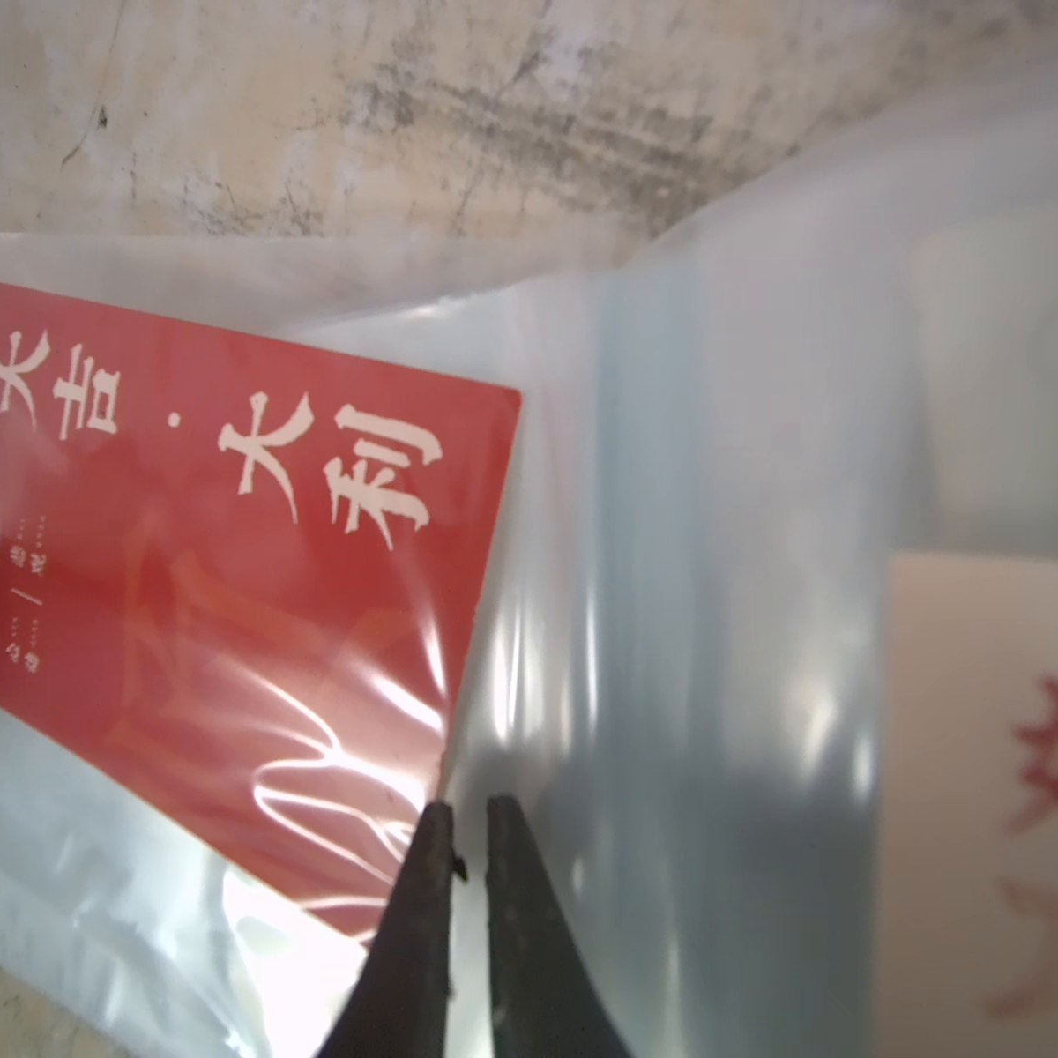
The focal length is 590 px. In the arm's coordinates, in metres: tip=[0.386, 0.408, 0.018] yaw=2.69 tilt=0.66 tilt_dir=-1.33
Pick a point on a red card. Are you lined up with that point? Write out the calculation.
Red card: pixel (216, 504)
Where the gripper would land if it went straight down: (494, 822)
Error right in the picture ≈ -0.054 m
Error up in the picture ≈ 0.051 m
Picture right, in the arm's axes = (cos(yaw), sin(yaw)) = (cos(2.69), sin(2.69)) = (-0.900, 0.436)
Picture up, in the arm's axes = (-sin(yaw), cos(yaw)) = (-0.436, -0.900)
Move = error right * picture right + error up * picture up = -0.054 * (-0.900, 0.436) + 0.051 * (-0.436, -0.900) = (0.026, -0.069) m
Target = tip + move = (0.386, 0.408) + (0.026, -0.069) = (0.412, 0.339) m
Length of the move = sqrt(0.026^2 + (-0.069)^2) = 0.074 m
Lined up (within 0.02 m)? 0.074 >= 0.02, so no
